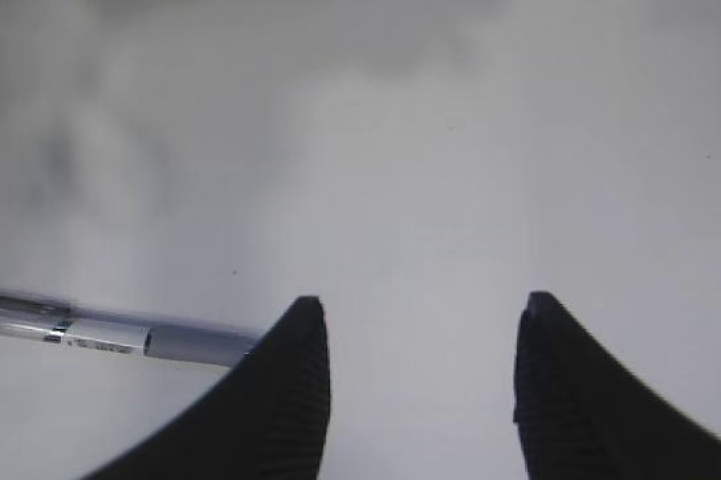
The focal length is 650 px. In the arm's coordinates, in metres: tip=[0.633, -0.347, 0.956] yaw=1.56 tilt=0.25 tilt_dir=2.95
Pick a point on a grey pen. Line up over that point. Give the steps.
Grey pen: pixel (28, 317)
Where the gripper would land: (396, 167)
Offset right in the image ≈ -0.151 m
Offset up in the image ≈ -0.058 m
Image right, in the arm's axes = (cos(yaw), sin(yaw)) = (cos(1.56), sin(1.56)) = (0.011, 1.000)
Image up, in the arm's axes = (-sin(yaw), cos(yaw)) = (-1.000, 0.011)
Move = offset right · image right + offset up · image up = -0.151 · (0.011, 1.000) + (-0.058) · (-1.000, 0.011) = (0.056, -0.152) m
Target = tip + move = (0.633, -0.347) + (0.056, -0.152) = (0.689, -0.499) m
Distance to move = √(0.056² + (-0.152)²) = 0.162 m
Lined up already (within 0.02 m)? 0.162 ≥ 0.02, so no
